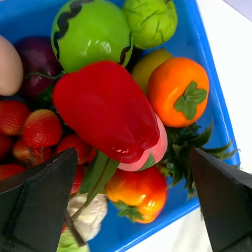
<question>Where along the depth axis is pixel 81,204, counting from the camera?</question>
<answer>0.251 m</answer>
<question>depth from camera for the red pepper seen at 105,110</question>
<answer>0.167 m</answer>
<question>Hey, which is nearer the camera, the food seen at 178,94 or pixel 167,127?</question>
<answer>The food seen at 178,94</answer>
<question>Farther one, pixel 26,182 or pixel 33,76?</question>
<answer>Pixel 33,76</answer>
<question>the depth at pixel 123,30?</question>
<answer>0.198 m</answer>
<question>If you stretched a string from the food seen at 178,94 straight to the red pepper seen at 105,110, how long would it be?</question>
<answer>0.098 m</answer>
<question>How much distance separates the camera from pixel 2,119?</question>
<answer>0.206 m</answer>
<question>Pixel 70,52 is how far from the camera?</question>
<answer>0.196 m</answer>
